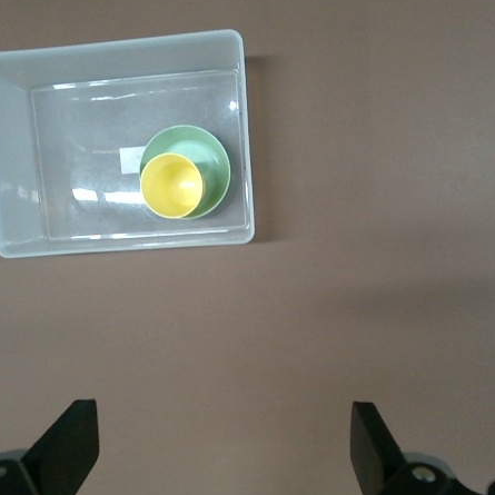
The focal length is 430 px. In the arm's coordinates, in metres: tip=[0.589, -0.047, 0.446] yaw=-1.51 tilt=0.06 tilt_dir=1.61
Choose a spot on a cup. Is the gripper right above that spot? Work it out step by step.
Cup: pixel (170, 179)
Spot straight below the gripper: (263, 281)
Error right in the picture ≈ -0.112 m
Error up in the picture ≈ 0.137 m
Picture right, in the arm's axes = (cos(yaw), sin(yaw)) = (cos(-1.51), sin(-1.51)) = (0.061, -0.998)
Picture up, in the arm's axes = (-sin(yaw), cos(yaw)) = (0.998, 0.061)
Move = error right * picture right + error up * picture up = -0.112 * (0.061, -0.998) + 0.137 * (0.998, 0.061) = (0.130, 0.120) m
New position = tip + move = (0.589, -0.047) + (0.130, 0.120) = (0.719, 0.073) m
Distance to move = sqrt(0.130^2 + 0.120^2) = 0.177 m
Lined up (within 0.02 m)? 0.177 >= 0.02, so no
